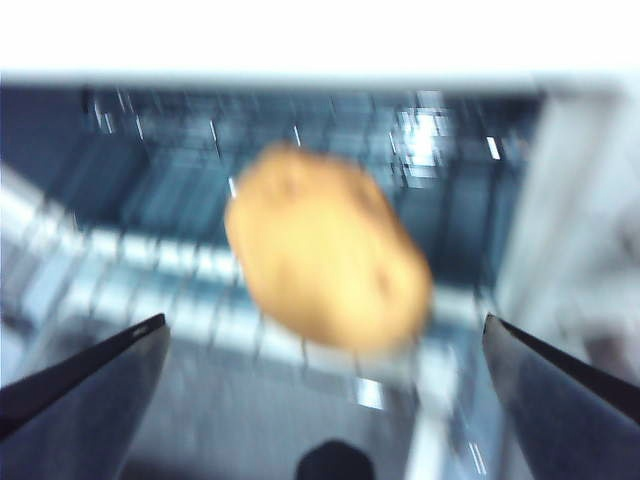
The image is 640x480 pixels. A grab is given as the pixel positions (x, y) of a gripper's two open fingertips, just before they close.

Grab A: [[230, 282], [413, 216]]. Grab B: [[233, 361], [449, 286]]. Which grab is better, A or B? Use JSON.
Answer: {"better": "A", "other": "slips"}

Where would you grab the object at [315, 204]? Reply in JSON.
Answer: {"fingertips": [[230, 312], [421, 210]]}

